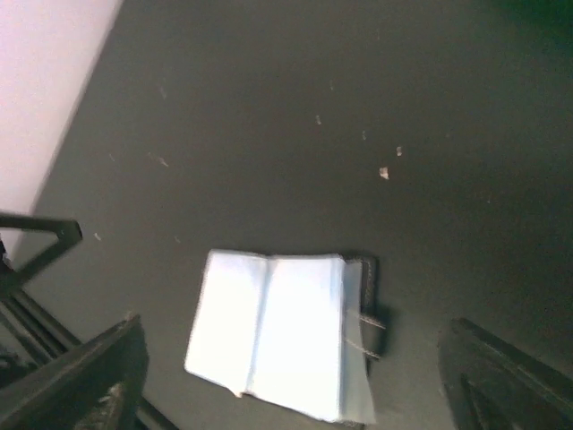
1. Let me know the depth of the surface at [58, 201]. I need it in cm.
Roughly 54.5 cm
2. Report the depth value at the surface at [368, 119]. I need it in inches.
Roughly 10.4 in
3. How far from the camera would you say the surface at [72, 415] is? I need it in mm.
Roughly 72 mm
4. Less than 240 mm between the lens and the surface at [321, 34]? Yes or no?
No
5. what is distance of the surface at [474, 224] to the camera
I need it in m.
Roughly 0.201 m
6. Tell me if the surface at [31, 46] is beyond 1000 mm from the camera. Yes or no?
No
